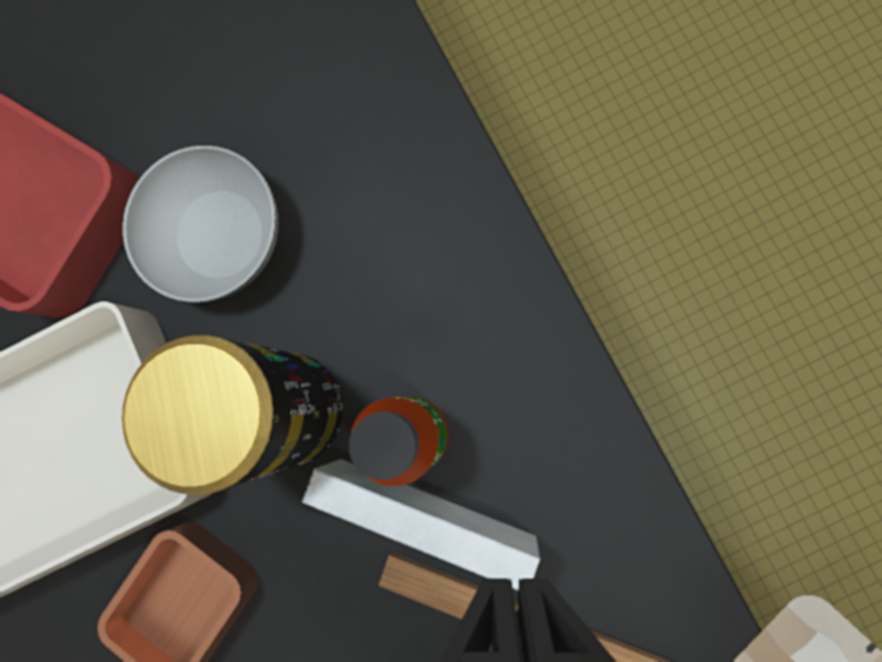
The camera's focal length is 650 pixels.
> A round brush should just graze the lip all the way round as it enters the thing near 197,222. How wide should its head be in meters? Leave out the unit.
0.087
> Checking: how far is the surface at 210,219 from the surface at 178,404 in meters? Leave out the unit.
0.166
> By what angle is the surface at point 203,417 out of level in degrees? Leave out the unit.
0
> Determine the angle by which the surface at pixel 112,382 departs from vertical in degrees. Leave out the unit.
90
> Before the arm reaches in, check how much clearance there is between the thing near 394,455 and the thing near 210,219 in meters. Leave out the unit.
0.102
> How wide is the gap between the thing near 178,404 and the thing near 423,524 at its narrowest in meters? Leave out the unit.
0.010
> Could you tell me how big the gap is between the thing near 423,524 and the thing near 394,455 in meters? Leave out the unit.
0.007
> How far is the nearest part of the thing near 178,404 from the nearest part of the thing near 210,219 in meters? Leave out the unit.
0.037
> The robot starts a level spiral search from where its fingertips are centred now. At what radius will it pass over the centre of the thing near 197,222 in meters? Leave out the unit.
0.219
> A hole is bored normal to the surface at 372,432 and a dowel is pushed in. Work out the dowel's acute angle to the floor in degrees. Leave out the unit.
90
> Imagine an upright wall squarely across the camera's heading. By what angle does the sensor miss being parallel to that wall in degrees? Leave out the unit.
82
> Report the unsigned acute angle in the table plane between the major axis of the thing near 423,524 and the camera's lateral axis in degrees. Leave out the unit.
20
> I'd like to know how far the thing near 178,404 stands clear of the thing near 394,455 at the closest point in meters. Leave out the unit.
0.020
